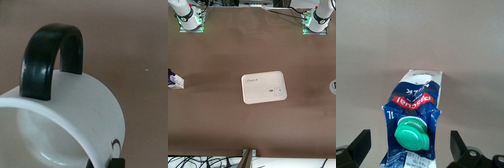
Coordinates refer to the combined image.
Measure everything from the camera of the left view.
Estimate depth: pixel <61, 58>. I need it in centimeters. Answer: The distance between the lens and pixel <61, 58> is 19.5 cm.
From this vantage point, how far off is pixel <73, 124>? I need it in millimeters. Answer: The range from the camera to pixel <73, 124> is 144 mm.
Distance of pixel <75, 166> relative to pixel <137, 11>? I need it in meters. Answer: A string stretched from pixel <137, 11> to pixel <75, 166> would measure 0.279 m.
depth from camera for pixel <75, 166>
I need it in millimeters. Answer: From the lens, pixel <75, 166> is about 234 mm away.
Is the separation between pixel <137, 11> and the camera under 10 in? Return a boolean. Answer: false
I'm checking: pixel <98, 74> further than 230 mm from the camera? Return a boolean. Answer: true
